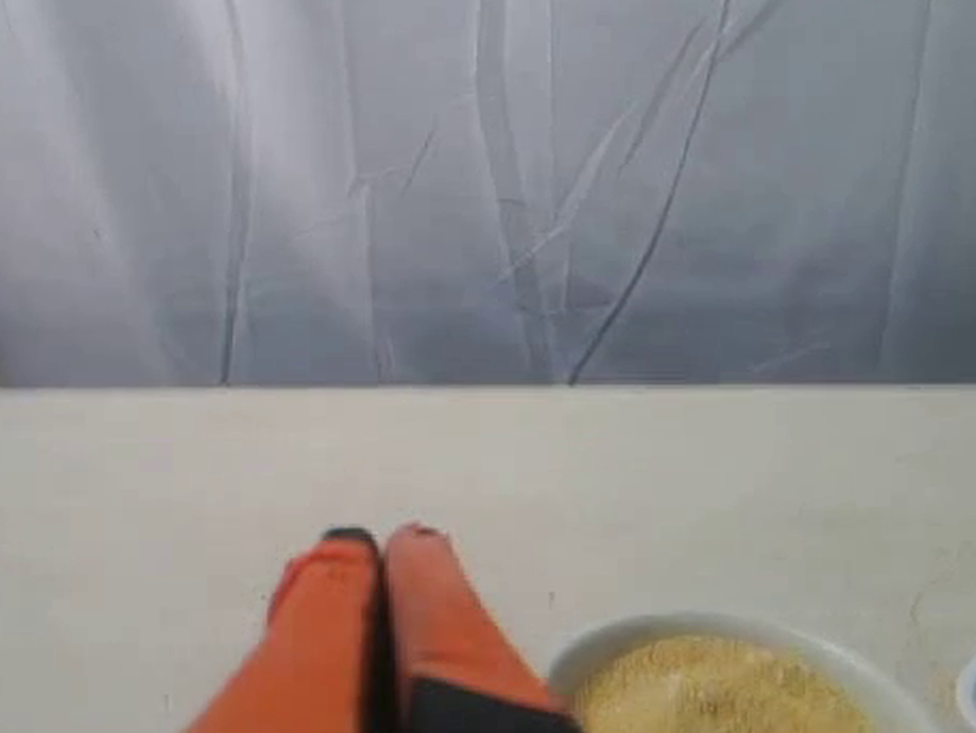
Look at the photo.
Where should a text box go to avoid covering the grain at (727,723), left or right?
Left
Turn this picture through a full turn: is the bowl at (906,727) then on the right or left of it?
Right
